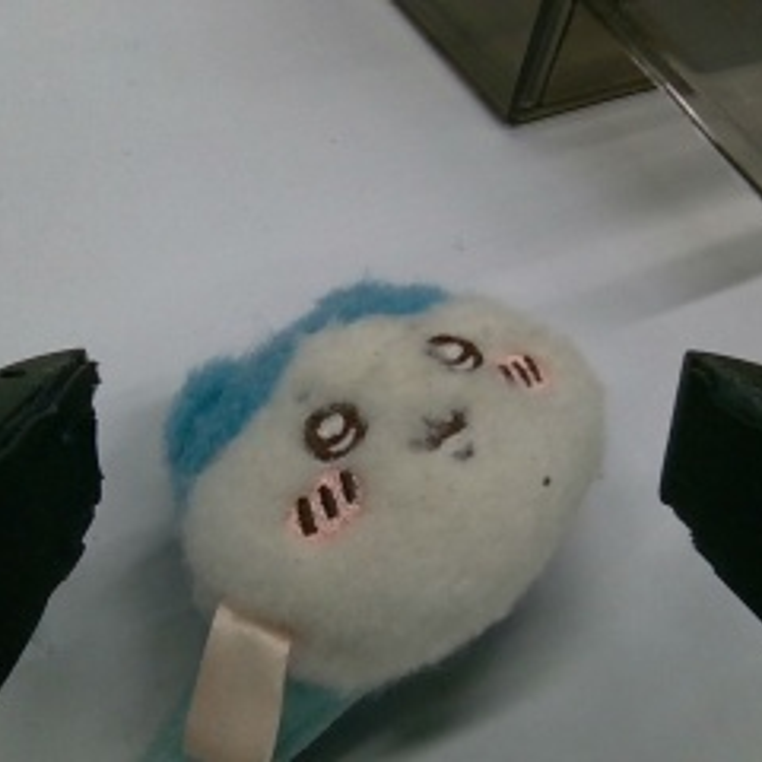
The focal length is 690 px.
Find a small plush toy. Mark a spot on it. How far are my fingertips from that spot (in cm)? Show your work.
Where the fingertips would meet: at (399, 420), depth ≈ 11.2 cm
Small plush toy: at (385, 446), depth ≈ 8.7 cm
Ahead = object depth - fingertip depth = 8.7 - 11.2 = -2.5 cm
Right of the fingertips ≈ -0.4 cm
Down from the fingertips ≈ 0.2 cm
Total distance = √(ahead² + right² + down²) = √((-2.5)² + (-0.4)² + 0.2²) = 2.5 cm
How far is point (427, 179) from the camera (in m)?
0.16
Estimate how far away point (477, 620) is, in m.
0.09
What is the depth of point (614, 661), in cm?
10.5
